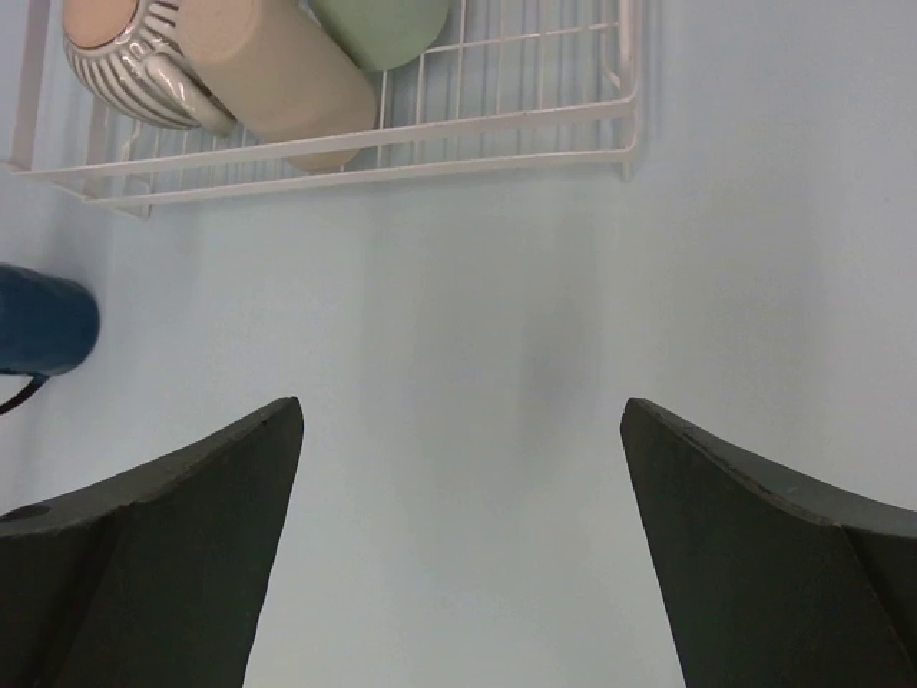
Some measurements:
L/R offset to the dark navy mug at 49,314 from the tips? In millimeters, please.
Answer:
left 317
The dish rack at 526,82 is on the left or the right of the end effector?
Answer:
right
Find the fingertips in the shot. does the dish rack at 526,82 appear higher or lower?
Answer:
Higher.
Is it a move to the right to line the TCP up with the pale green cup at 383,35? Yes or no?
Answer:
No.
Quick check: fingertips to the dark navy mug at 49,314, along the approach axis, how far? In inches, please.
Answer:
8.1
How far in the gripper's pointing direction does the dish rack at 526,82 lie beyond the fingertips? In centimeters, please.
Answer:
29.8
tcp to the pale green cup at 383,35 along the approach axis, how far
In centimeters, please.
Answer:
27.6
